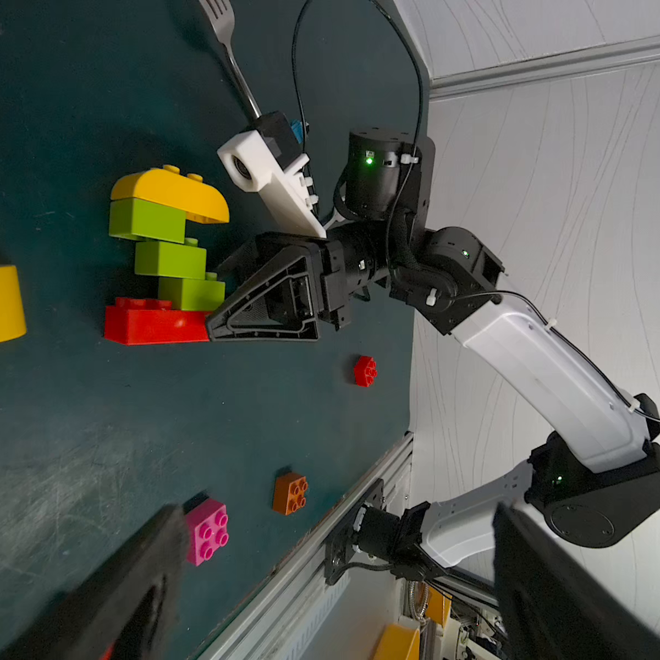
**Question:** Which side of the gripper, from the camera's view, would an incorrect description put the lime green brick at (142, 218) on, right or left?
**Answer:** right

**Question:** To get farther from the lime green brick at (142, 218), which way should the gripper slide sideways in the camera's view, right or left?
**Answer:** right

